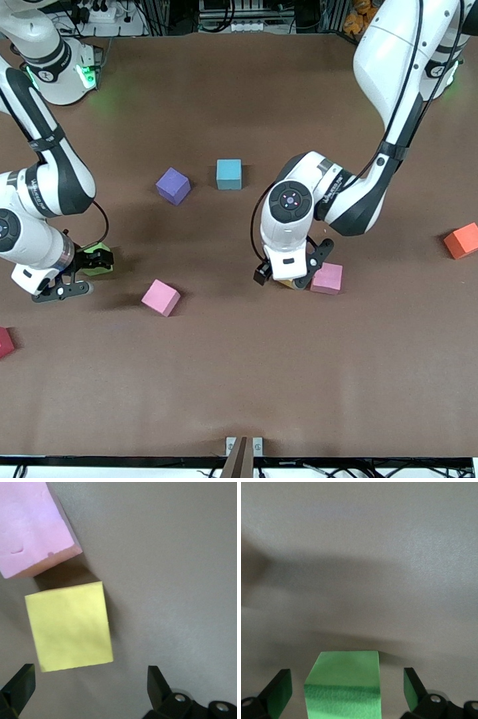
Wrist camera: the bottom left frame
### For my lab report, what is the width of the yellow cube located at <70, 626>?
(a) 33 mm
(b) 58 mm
(b) 58 mm

